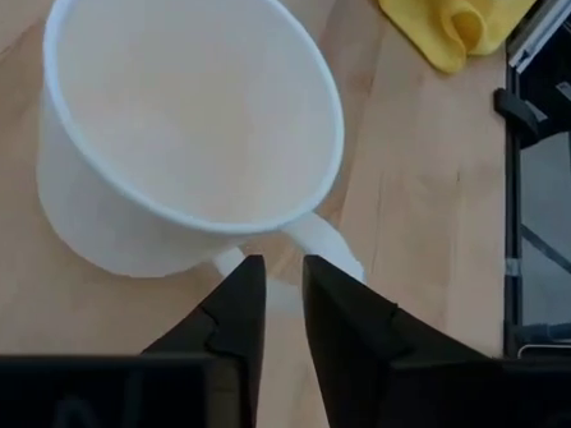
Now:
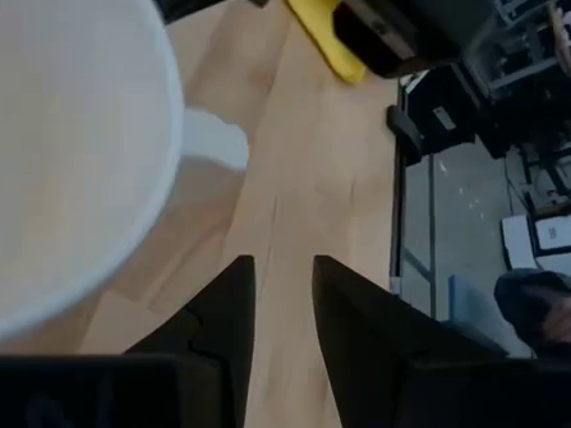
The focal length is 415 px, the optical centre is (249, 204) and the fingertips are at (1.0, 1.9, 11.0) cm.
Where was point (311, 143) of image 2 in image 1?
[413, 137]
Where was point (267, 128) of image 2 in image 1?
[370, 126]
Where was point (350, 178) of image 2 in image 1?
[456, 167]
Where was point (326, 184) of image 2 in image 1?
[431, 174]
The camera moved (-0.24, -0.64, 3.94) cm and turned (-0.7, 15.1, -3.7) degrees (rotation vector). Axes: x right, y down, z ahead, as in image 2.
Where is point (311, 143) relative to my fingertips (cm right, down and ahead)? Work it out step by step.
Match in image 1: (413, 137)
Lens distortion: small, but the parallax is too slight for a reliable depth
Depth by eye ≈ 28.4 cm
Right of the camera = (x − centre x) × depth ÷ focal length = (311 − 249) × 28.4 ÷ 415 = 4.2 cm
Down from the camera = (y − centre y) × depth ÷ focal length = (143 − 204) × 28.4 ÷ 415 = -4.2 cm
Offset = (right, down, depth) − fingertips = (4.2, -4.2, 28.4) − (1.0, 1.9, 11.0) = (3.2, -6.1, 17.4) cm
Would the fingertips close on that exact spot? no
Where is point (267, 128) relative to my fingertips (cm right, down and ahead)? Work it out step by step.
Match in image 1: (370, 126)
Lens distortion: small
With the camera's turn undone = (370, 126) rotated by (0.7, -15.1, 3.7) degrees = (262, 128)
Disparity in x = 262 − 267 = -5 px, too small to triangulate
Depth by eye ≈ 25.4 cm
Right of the camera = (x − centre x) × depth ÷ focal length = (267 − 249) × 25.4 ÷ 415 = 1.1 cm
Down from the camera = (y − centre y) × depth ÷ focal length = (128 − 204) × 25.4 ÷ 415 = -4.7 cm
Offset = (right, down, depth) − fingertips = (1.1, -4.7, 25.4) − (1.0, 1.9, 11.0) = (0.1, -6.6, 14.4) cm
Would the fingertips close on that exact spot? no
